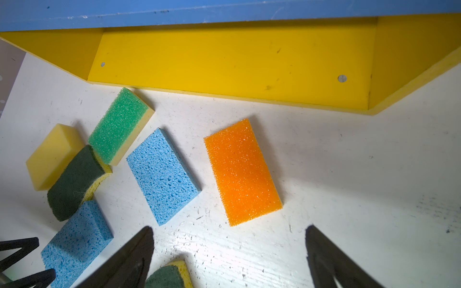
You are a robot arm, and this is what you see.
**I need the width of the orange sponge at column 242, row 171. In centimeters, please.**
6.8

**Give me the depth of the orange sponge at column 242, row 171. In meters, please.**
0.207

